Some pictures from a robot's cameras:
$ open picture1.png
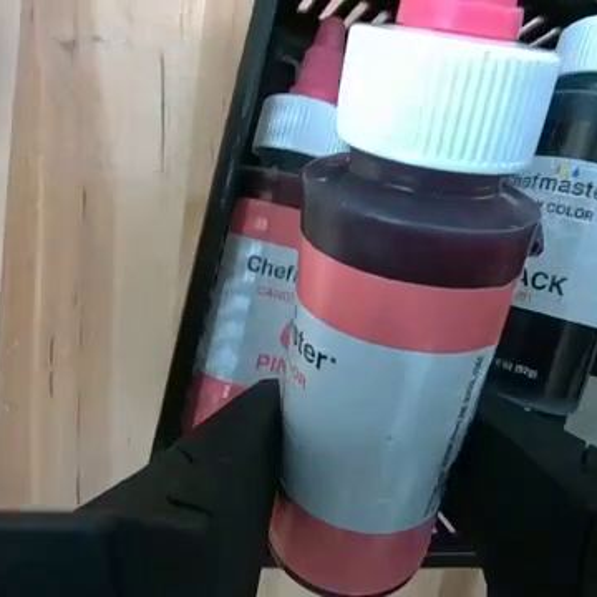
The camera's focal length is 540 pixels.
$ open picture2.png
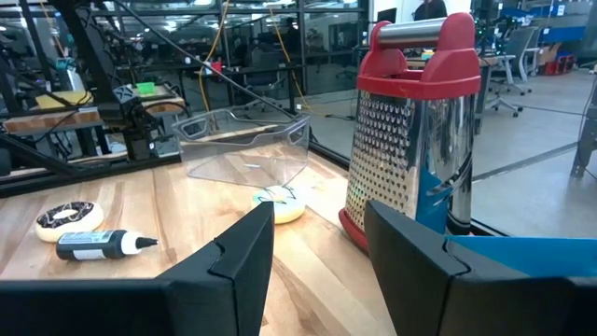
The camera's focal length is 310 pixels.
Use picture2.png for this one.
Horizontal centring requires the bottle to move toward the right.
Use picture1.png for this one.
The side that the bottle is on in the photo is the right.
